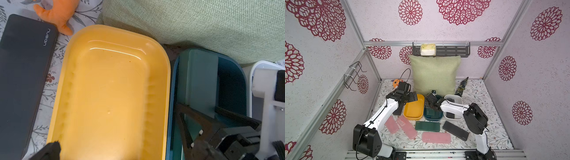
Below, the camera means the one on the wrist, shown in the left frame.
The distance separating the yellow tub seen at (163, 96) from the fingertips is 150 mm.
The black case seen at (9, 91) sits 215 mm from the gripper's fingertips.
